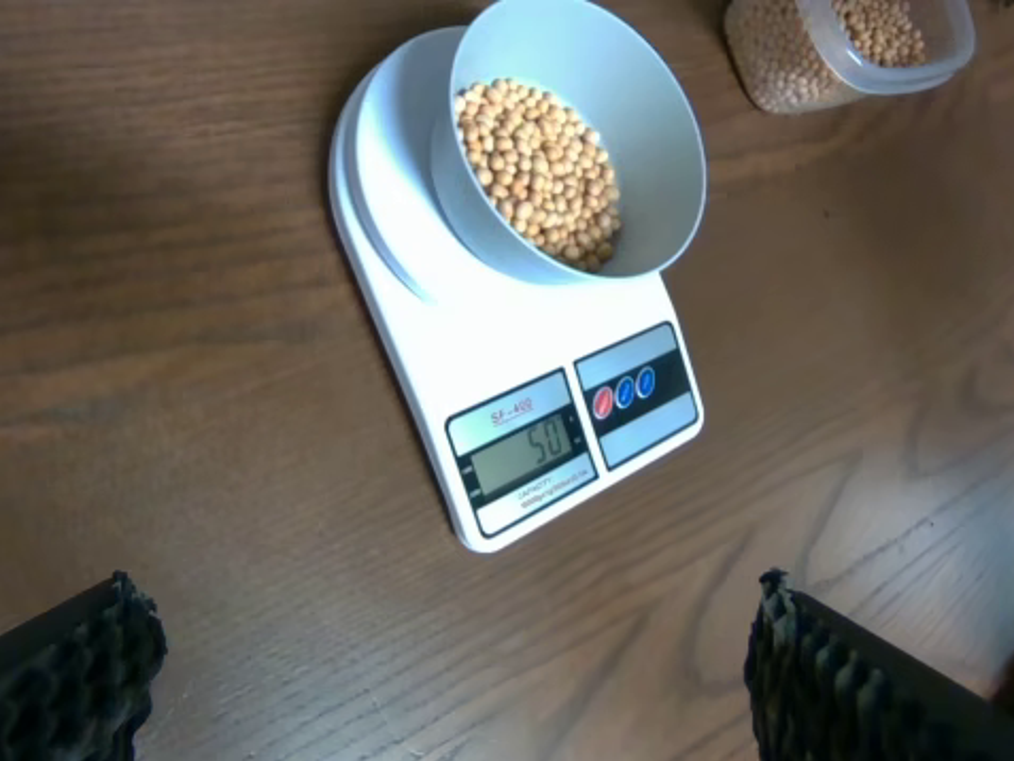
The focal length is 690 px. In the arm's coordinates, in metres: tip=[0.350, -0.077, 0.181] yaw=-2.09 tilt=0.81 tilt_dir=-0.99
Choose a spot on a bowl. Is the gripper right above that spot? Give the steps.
Bowl: pixel (551, 43)
Spot straight below the gripper: (237, 580)
Offset right in the image ≈ 0.099 m
Offset up in the image ≈ 0.225 m
Image right, in the arm's axes = (cos(yaw), sin(yaw)) = (cos(-2.09), sin(-2.09)) = (-0.496, -0.868)
Image up, in the arm's axes = (-sin(yaw), cos(yaw)) = (0.868, -0.496)
Move = offset right × image right + offset up × image up = 0.099 × (-0.496, -0.868) + 0.225 × (0.868, -0.496) = (0.146, -0.198) m
Goal = tip + move = (0.350, -0.077) + (0.146, -0.198) = (0.496, -0.275) m
Distance to move = √(0.146² + (-0.198)²) = 0.246 m
Lined up (within 0.02 m)? 0.246 ≥ 0.02, so no
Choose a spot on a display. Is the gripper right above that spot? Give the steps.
Display: pixel (536, 445)
Spot straight below the gripper: (237, 580)
Offset right in the image ≈ 0.122 m
Offset up in the image ≈ 0.059 m
Image right, in the arm's axes = (cos(yaw), sin(yaw)) = (cos(-2.09), sin(-2.09)) = (-0.496, -0.868)
Image up, in the arm's axes = (-sin(yaw), cos(yaw)) = (0.868, -0.496)
Move = offset right × image right + offset up × image up = 0.122 × (-0.496, -0.868) + 0.059 × (0.868, -0.496) = (-0.009, -0.135) m
Goal = tip + move = (0.350, -0.077) + (-0.009, -0.135) = (0.341, -0.212) m
Distance to move = √((-0.009)² + (-0.135)²) = 0.135 m
Lined up (within 0.02 m)? 0.135 ≥ 0.02, so no
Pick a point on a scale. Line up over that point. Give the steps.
Scale: pixel (547, 381)
Spot straight below the gripper: (237, 580)
Offset right in the image ≈ 0.125 m
Offset up in the image ≈ 0.089 m
Image right, in the arm's axes = (cos(yaw), sin(yaw)) = (cos(-2.09), sin(-2.09)) = (-0.496, -0.868)
Image up, in the arm's axes = (-sin(yaw), cos(yaw)) = (0.868, -0.496)
Move = offset right × image right + offset up × image up = 0.125 × (-0.496, -0.868) + 0.089 × (0.868, -0.496) = (0.015, -0.153) m
Goal = tip + move = (0.350, -0.077) + (0.015, -0.153) = (0.365, -0.230) m
Distance to move = √(0.015² + (-0.153)²) = 0.154 m
Already lined up (within 0.02 m)? 0.154 ≥ 0.02, so no
